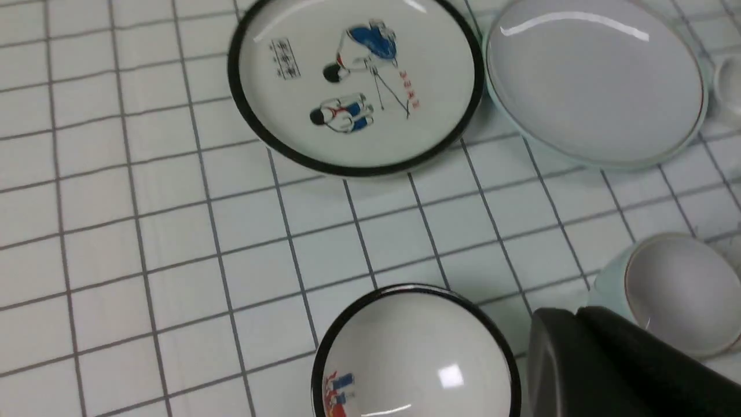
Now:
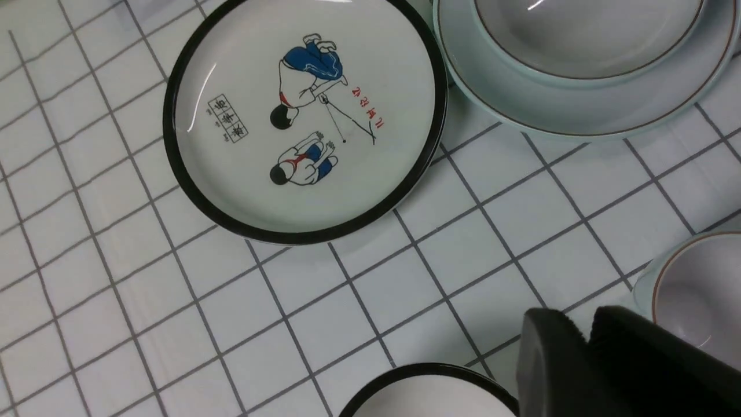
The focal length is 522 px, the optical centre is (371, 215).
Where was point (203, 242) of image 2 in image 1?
[229, 154]
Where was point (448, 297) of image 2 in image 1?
[439, 256]
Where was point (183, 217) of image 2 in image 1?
[216, 127]
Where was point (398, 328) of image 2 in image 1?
[390, 270]
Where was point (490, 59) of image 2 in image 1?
[516, 82]
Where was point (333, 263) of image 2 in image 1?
[345, 203]
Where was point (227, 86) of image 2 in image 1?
[292, 34]
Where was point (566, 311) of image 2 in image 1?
[533, 293]
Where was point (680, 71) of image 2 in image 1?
[654, 136]
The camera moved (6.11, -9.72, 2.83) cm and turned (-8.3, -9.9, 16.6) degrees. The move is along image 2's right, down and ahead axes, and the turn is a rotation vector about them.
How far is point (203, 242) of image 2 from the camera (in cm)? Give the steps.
In image 1: (229, 154)
Lens distortion: small
Corrected for the turn = (229, 154) rotated by (8.3, 9.9, -16.6) degrees = (297, 110)
Parallax in y = 110 - 242 = -132 px
Pixels from centre = 110 - 215 = -105 px
Depth = (focal length × move down - pixels from centre × move ahead) / parallax = (522 × (-9.72) - (-105) × 2.83) / (-132) = (-5073.84 - (-297.15)) / (-132) = -4776.69 / (-132) = 36.2 cm
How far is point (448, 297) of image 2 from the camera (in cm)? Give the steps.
In image 1: (439, 256)
Lens distortion: small
Corrected for the turn = (439, 256) rotated by (8.3, 9.9, -16.6) degrees = (531, 146)
Parallax in y = 146 - 297 = -151 px
Pixels from centre = 146 - 215 = -69 px
Depth = (focal length × move down - pixels from centre × move ahead) / parallax = (522 × (-9.72) - (-69) × 2.83) / (-151) = (-5073.84 - (-195.27)) / (-151) = -4878.57 / (-151) = 32.3 cm
